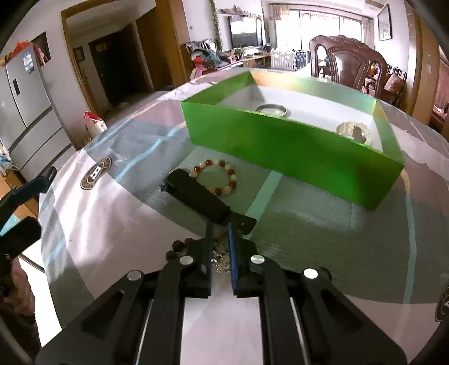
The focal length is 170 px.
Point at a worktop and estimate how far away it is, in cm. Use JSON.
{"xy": [323, 239], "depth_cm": 13.7}
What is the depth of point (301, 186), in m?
0.182
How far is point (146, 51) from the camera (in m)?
2.789
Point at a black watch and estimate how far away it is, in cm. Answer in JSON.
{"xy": [201, 196], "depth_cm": 16.3}
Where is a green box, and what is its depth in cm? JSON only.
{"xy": [281, 140], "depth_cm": 16.5}
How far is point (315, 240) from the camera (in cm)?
13.8
